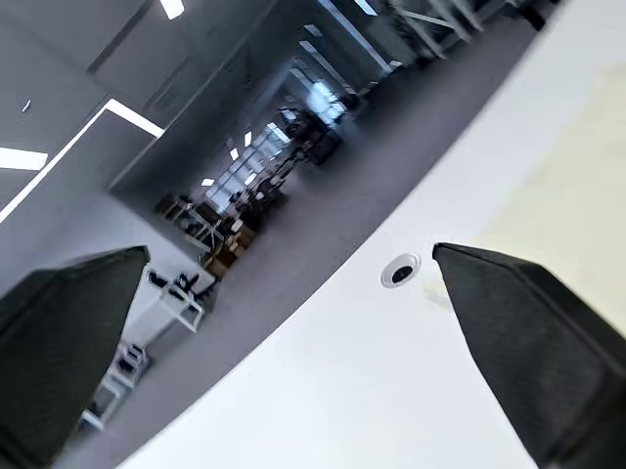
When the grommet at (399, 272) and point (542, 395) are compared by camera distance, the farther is the grommet at (399, 272).
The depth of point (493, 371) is seven centimetres.
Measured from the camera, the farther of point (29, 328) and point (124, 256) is point (124, 256).
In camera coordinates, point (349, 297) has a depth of fifty-two centimetres.
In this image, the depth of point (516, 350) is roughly six centimetres.
